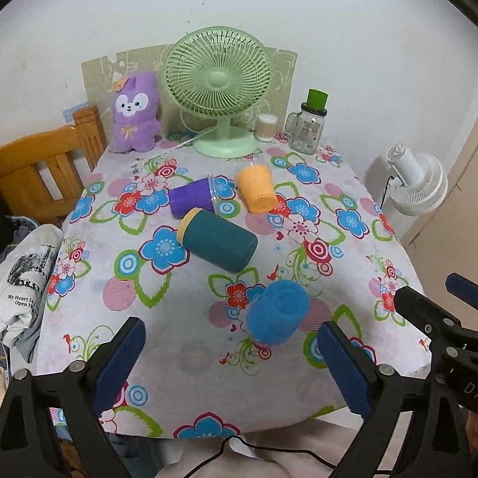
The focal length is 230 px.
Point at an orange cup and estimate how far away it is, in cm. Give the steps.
Pixel: (255, 181)
Edges: (249, 166), (265, 213)
Size in pixels = √((265 − 249)² + (213 − 166)²) = 50 px
True size ≈ 9.1 cm
Distance from the camera = focal length × true size ÷ size in pixels = 230 × 9.1 ÷ 50 = 41.9 cm
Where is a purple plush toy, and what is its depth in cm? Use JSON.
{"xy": [134, 105], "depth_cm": 43.9}
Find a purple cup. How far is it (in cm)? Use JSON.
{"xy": [198, 193], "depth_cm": 35.2}
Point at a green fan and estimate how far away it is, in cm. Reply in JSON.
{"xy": [218, 70], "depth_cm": 30.9}
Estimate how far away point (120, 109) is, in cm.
44.0
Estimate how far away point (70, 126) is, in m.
0.46
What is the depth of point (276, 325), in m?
0.23
